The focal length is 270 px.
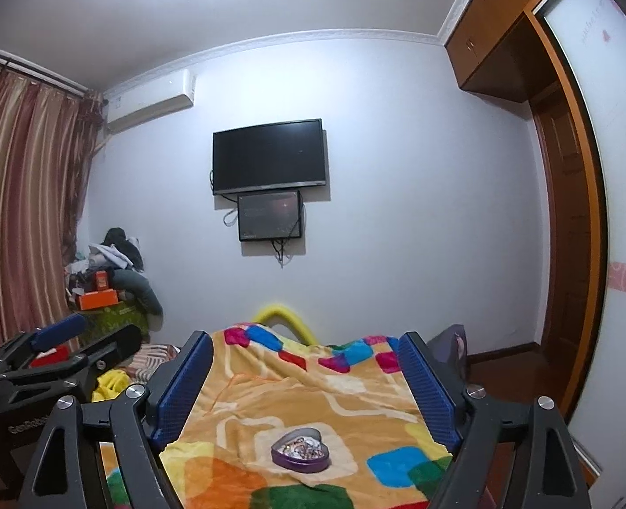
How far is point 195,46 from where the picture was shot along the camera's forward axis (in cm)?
157.1

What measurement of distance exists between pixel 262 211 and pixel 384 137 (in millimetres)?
926

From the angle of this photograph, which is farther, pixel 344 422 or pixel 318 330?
pixel 318 330

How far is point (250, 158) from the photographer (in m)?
1.62

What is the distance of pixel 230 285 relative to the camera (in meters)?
1.75

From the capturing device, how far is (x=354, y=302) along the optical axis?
1698mm

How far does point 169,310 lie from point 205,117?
1.46 metres

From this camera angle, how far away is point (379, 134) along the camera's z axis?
1624 mm

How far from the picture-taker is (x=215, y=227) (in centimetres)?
173.2

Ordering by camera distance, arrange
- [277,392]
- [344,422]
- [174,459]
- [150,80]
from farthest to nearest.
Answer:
[150,80] > [277,392] > [344,422] > [174,459]

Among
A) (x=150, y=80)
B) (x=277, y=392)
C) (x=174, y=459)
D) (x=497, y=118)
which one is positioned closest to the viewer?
(x=174, y=459)

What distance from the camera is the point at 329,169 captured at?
1660mm

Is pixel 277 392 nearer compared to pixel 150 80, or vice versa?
pixel 277 392

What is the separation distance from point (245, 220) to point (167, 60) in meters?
1.69

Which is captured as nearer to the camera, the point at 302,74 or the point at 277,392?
the point at 277,392

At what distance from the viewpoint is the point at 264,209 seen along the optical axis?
1624mm

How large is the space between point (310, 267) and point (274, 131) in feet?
2.95

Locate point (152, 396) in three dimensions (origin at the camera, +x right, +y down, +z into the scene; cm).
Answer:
(-6.0, 5.3, 7.8)

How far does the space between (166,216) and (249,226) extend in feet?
2.23

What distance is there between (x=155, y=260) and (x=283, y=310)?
1.03 meters

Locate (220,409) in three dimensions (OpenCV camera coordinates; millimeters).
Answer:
(-242, 409, 606)

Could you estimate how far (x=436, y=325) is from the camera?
5.479 feet

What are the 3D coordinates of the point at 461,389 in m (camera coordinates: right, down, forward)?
(0.061, 0.053, 0.088)
